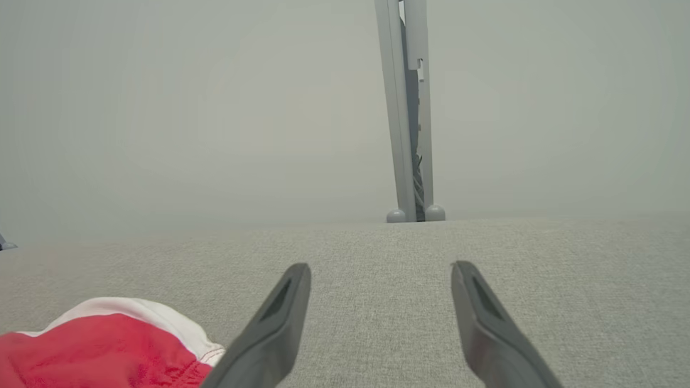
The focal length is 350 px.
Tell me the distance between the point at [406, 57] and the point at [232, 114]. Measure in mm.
Around 319 mm
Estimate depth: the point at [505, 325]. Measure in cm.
Around 7.4 cm
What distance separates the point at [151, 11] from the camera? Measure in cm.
Around 62.7 cm
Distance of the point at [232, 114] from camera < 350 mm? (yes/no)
No
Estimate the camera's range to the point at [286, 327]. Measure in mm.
Around 81 mm
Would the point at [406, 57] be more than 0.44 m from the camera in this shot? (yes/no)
Yes
